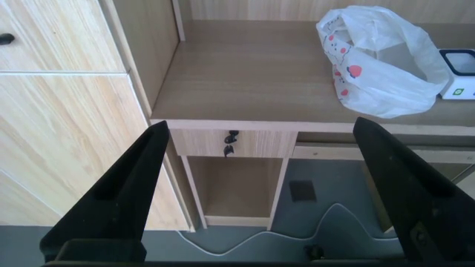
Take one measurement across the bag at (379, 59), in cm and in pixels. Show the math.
True size ≈ 23.0 cm
Edges: (333, 74), (433, 43)
Size in the image = √((433 - 333)² + (74 - 43)²) = 105 px
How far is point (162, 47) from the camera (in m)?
0.53
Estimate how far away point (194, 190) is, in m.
0.73
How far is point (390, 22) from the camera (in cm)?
56.3
